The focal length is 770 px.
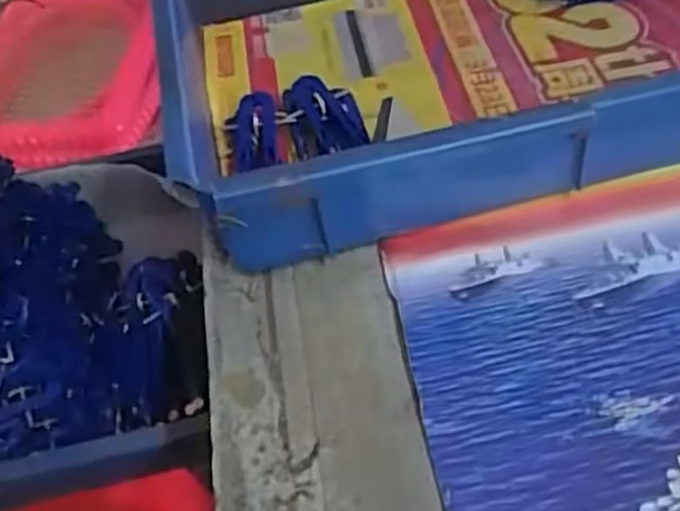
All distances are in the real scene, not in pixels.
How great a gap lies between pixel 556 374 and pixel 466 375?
0.144ft

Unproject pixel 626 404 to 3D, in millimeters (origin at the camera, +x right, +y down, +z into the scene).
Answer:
(135, 70, 353)

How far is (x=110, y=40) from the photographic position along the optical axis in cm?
108.0

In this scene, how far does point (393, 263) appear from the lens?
1.405ft

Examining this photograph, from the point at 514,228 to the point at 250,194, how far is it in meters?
0.152

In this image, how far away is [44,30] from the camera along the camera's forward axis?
1.141 meters

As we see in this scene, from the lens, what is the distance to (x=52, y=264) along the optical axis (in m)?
0.628

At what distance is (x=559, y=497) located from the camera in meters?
0.329

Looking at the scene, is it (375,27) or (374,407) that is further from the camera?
(375,27)

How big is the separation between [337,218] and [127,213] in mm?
346

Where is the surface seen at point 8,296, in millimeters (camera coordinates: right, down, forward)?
(-216, 27, 520)

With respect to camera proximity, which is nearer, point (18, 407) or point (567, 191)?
point (567, 191)

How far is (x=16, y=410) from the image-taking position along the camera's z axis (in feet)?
1.675

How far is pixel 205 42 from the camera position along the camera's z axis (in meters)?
0.583

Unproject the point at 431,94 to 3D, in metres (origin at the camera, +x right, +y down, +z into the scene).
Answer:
(0.062, -0.108, 0.513)

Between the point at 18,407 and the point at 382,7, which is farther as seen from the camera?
the point at 382,7

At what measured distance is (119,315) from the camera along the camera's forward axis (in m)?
0.582

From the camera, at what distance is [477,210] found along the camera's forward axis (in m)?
0.435

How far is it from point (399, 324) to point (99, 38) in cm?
85.1

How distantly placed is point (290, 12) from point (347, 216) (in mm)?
257

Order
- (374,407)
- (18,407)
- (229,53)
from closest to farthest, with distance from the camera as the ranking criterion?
1. (374,407)
2. (18,407)
3. (229,53)

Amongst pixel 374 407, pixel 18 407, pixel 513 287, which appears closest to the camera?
pixel 374 407

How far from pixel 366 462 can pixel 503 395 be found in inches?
2.87
